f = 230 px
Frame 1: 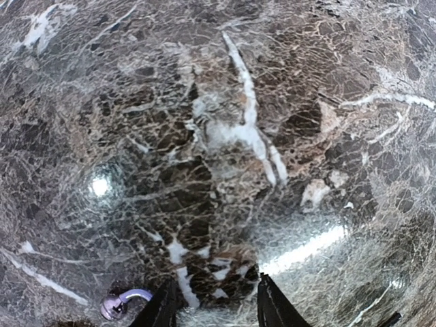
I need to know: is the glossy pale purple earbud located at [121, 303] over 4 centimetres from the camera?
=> Yes.
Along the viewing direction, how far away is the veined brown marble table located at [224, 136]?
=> Roughly 9.5 centimetres.
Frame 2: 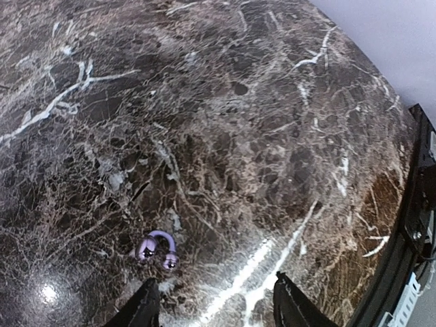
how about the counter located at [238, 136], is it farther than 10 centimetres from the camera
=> Yes.
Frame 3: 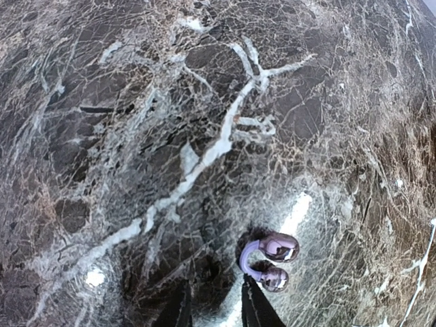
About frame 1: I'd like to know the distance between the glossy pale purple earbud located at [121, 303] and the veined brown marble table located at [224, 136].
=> Approximately 9.2 centimetres.
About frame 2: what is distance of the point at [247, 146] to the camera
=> It's roughly 19.1 centimetres from the lens.
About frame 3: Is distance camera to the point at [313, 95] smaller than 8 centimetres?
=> No.
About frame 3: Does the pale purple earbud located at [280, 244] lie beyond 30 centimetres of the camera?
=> No.
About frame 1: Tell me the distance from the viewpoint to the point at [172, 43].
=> The camera is 9.1 centimetres from the point at [172, 43].
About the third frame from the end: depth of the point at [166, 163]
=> Maybe 9.3 centimetres.
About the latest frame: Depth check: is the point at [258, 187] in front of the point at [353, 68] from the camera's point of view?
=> Yes.
